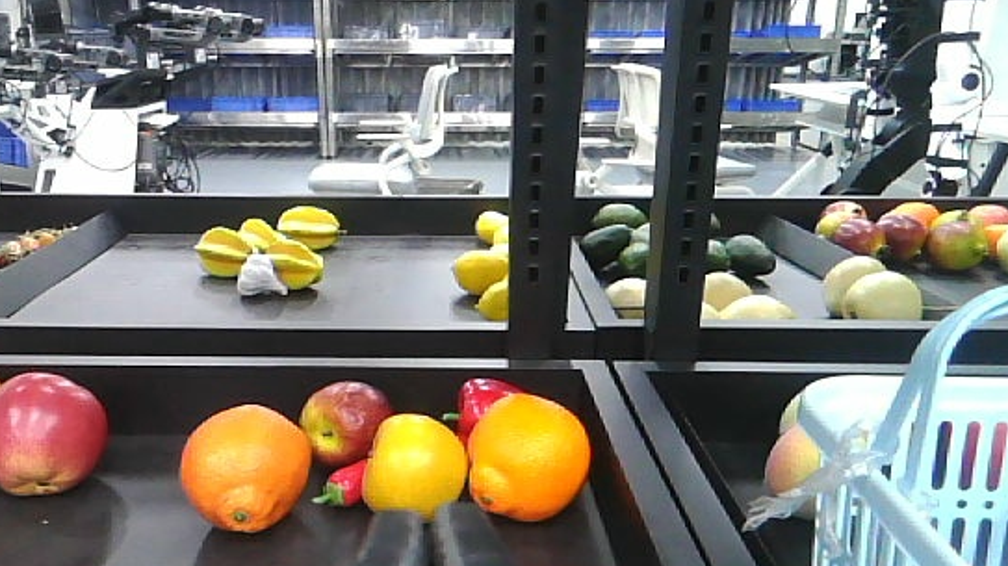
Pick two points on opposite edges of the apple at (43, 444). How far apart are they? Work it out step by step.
True span ≈ 9.4 cm
Opposite edges: (43, 373), (43, 494)
Span in the image = 494 - 373 = 121 px
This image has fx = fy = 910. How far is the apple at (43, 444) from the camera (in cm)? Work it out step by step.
Depth = focal length × true span / span in the image = 910 × 9.4 / 121 = 70.7 cm
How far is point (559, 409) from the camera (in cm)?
69.5
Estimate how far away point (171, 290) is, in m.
1.300
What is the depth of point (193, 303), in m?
1.239
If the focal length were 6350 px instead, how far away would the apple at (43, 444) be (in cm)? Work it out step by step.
Depth = focal length × true span / span in the image = 6350 × 9.4 / 121 = 493.3 cm
